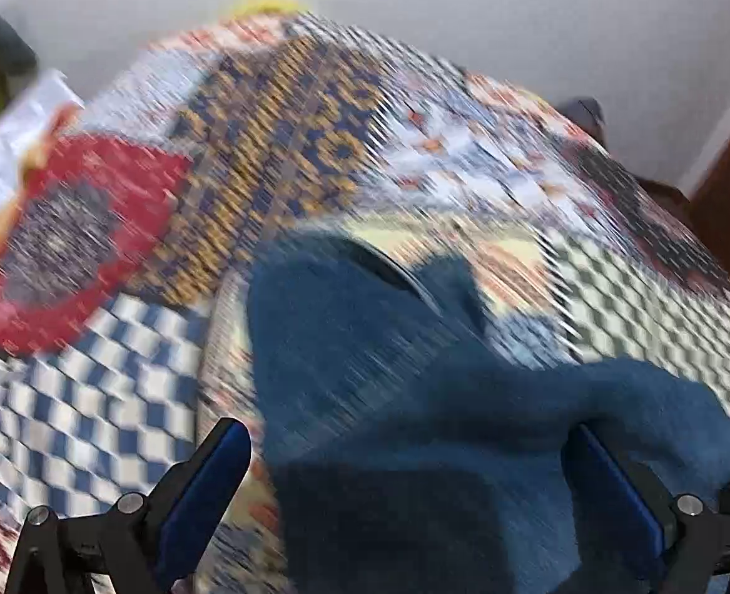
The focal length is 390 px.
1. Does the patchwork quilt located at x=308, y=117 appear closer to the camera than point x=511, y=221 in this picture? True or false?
false
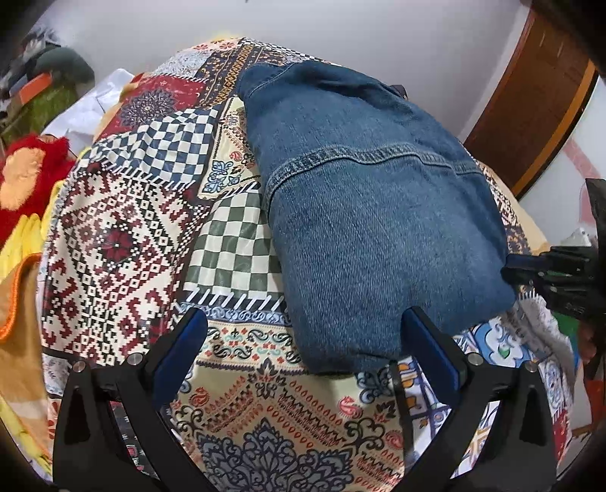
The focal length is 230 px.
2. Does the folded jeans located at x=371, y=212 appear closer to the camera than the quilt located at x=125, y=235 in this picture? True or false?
true
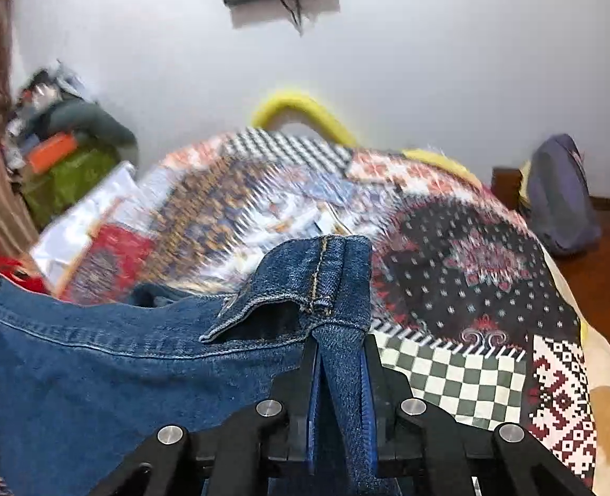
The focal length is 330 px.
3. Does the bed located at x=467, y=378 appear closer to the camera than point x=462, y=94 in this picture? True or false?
true
